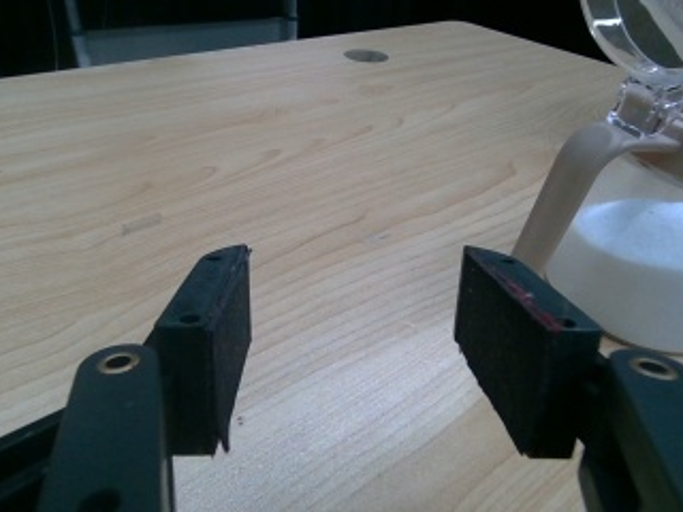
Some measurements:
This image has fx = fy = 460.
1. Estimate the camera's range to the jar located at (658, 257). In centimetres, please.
about 18.7 centimetres
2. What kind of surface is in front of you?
A light wood-grain tabletop.
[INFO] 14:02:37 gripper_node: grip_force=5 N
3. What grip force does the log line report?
5 N
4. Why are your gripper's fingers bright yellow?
They aren't yellow; they're black.
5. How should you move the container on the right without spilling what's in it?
Keep it upright and move slowly.
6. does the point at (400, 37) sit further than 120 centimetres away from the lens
no
